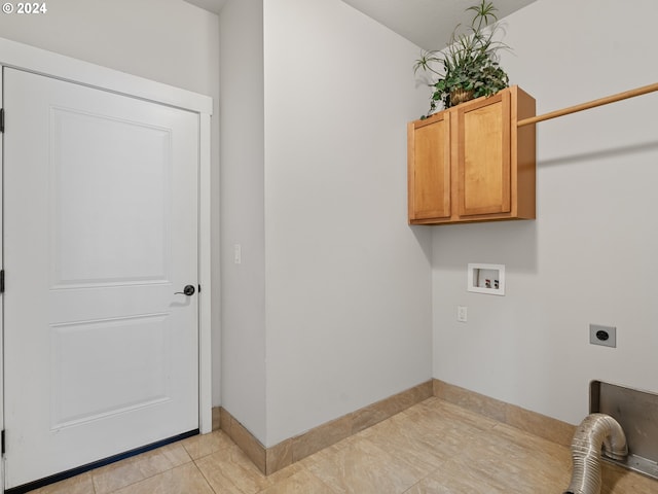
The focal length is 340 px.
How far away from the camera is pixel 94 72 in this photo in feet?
5.97

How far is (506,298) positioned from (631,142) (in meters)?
1.11

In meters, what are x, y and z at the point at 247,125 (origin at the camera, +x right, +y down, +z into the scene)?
(-0.47, -0.70, 1.97)

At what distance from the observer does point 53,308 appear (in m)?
1.75

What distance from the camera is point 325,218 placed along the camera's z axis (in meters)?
2.05

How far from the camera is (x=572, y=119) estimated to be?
2027mm

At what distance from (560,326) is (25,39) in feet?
10.8

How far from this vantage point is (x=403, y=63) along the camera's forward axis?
2.53m

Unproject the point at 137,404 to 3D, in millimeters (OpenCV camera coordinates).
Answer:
(-1104, 909, 1968)

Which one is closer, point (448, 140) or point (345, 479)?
point (345, 479)

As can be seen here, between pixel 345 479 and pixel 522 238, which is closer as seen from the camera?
pixel 345 479

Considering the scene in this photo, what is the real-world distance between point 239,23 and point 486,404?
2.95 m

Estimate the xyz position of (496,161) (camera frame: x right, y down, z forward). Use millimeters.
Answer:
(985, -506, 2014)

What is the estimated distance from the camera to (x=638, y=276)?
1.79 meters

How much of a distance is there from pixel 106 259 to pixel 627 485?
9.50 ft

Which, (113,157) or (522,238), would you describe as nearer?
(113,157)

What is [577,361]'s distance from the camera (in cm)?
200

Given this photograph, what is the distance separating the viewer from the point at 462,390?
2535mm

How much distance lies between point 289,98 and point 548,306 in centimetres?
199

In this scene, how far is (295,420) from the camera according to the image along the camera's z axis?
6.26ft

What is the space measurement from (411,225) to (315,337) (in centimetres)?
115
